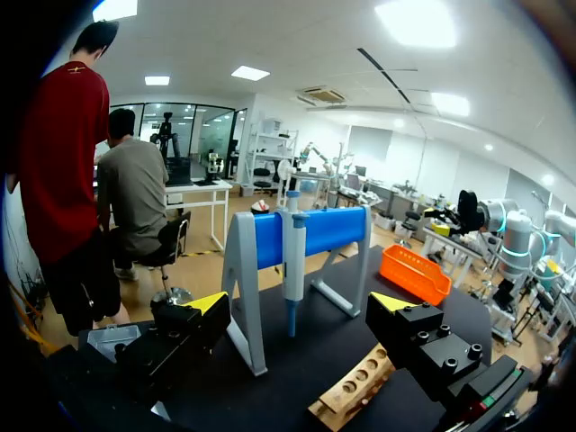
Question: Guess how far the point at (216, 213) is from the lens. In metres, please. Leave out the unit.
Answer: 2.94

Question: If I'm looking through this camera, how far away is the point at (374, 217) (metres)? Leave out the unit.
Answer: 4.16

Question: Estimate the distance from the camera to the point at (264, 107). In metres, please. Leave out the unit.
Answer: 4.06

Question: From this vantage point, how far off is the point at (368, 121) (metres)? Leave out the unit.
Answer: 4.62

